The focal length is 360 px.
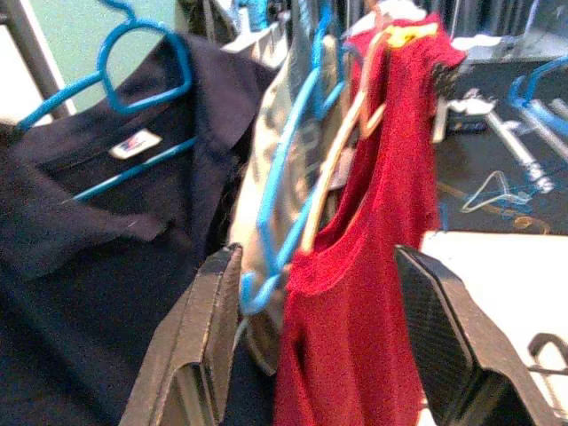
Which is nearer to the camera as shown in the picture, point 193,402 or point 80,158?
point 193,402

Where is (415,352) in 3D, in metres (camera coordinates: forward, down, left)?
(0.095, 0.038, -0.035)

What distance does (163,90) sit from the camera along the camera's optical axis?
0.895 ft

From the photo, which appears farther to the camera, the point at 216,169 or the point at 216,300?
the point at 216,169

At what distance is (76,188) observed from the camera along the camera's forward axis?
0.783ft

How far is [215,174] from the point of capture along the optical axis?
0.835 ft

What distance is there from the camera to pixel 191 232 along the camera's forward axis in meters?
0.27

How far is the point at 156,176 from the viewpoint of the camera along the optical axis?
0.869 ft

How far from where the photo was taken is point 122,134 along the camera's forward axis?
259 millimetres

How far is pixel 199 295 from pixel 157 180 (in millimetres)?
201

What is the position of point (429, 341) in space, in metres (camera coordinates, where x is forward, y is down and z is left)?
(0.086, 0.032, -0.035)

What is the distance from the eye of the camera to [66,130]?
24.5cm

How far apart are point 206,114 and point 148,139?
0.05 meters

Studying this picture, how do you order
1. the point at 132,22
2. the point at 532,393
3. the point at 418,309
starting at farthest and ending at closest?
the point at 132,22
the point at 418,309
the point at 532,393

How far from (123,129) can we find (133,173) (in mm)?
34

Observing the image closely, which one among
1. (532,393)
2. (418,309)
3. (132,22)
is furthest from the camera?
(132,22)

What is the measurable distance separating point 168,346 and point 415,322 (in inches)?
2.47

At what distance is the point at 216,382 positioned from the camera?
0.246 ft

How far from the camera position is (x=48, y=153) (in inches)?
9.06

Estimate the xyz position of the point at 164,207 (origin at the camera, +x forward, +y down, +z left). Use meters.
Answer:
(0.264, -0.001, 0.088)

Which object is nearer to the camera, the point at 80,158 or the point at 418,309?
the point at 418,309

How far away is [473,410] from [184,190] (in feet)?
0.77

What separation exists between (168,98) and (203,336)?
228 mm
